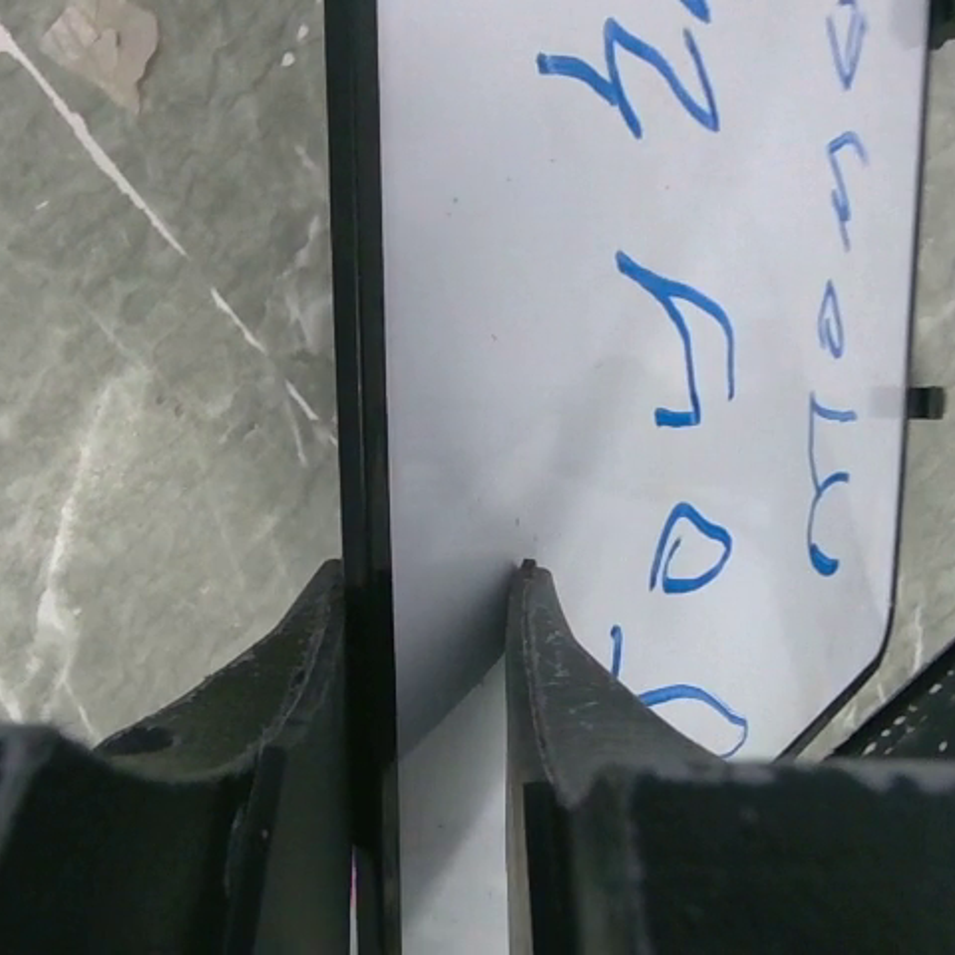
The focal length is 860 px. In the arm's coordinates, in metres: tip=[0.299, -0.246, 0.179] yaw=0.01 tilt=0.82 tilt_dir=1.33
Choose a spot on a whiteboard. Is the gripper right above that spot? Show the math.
Whiteboard: at (653, 150)
Going straight down, the gripper lands at: (444, 583)
Error right in the image ≈ 0.045 m
Error up in the image ≈ 0.082 m
Image right, in the arm's axes = (cos(yaw), sin(yaw)) = (cos(0.01), sin(0.01)) = (1.000, 0.010)
Image up, in the arm's axes = (-sin(yaw), cos(yaw)) = (-0.010, 1.000)
Move = error right · image right + error up · image up = 0.045 · (1.000, 0.010) + 0.082 · (-0.010, 1.000) = (0.044, 0.082) m
Goal = tip + move = (0.299, -0.246) + (0.044, 0.082) = (0.343, -0.164) m
Distance to move = √(0.044² + 0.082²) = 0.093 m
Lined up (within 0.02 m)? 0.093 ≥ 0.02, so no
